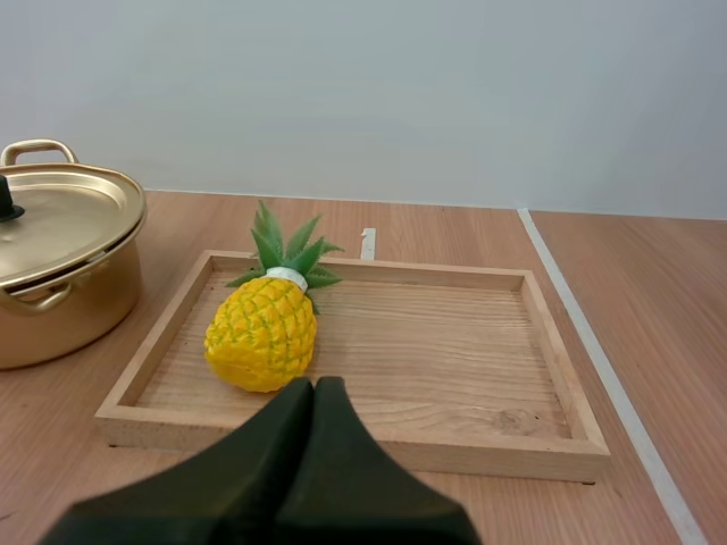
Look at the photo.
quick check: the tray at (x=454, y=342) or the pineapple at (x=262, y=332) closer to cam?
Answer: The pineapple
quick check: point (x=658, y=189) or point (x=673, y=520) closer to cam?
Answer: Point (x=673, y=520)
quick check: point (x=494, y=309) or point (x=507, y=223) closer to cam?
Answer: Point (x=494, y=309)
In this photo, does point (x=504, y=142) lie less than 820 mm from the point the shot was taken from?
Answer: Yes
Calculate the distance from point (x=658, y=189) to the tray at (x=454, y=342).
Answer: ~323 mm
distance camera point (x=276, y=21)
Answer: ~387 mm
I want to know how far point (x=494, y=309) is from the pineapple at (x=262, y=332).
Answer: ~181 mm
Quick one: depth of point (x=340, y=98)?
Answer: ~423 mm
